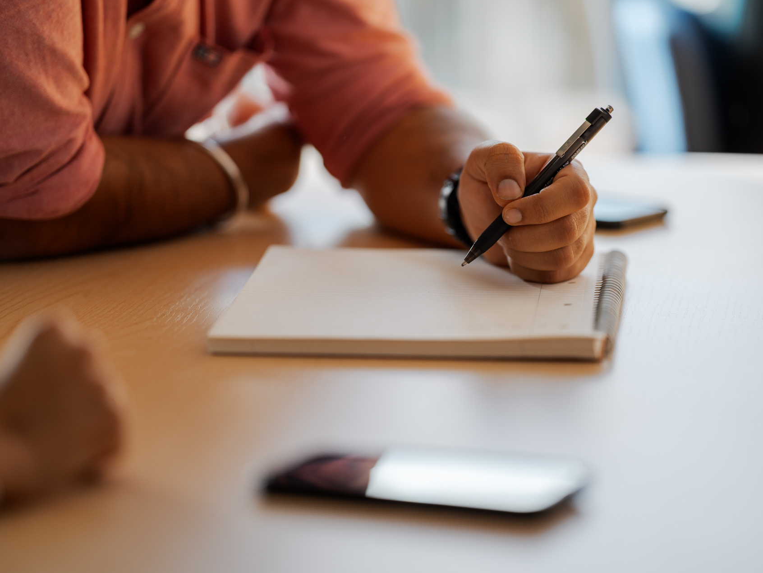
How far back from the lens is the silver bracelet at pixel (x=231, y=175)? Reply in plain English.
The silver bracelet at pixel (x=231, y=175) has a depth from the camera of 34.0 inches.
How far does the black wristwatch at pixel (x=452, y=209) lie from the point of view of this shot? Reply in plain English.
The camera is separated from the black wristwatch at pixel (x=452, y=209) by 29.0 inches.
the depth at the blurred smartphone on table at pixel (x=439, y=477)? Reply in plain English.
Relative to the camera, the blurred smartphone on table at pixel (x=439, y=477) sits at a depth of 17.9 inches.
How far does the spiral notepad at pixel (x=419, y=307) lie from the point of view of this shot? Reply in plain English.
Relative to the camera, the spiral notepad at pixel (x=419, y=307) sits at a depth of 24.3 inches.
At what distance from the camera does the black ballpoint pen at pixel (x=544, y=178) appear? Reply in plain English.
The image puts the black ballpoint pen at pixel (x=544, y=178) at a depth of 25.7 inches.
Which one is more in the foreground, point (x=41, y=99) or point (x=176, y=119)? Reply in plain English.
Point (x=41, y=99) and point (x=176, y=119) differ in depth, and the closer of them is point (x=41, y=99).
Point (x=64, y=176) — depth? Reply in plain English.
Relative to the camera, point (x=64, y=176) sits at a depth of 28.9 inches.
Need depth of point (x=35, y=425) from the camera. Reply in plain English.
The distance between the lens and point (x=35, y=425) is 17.7 inches.
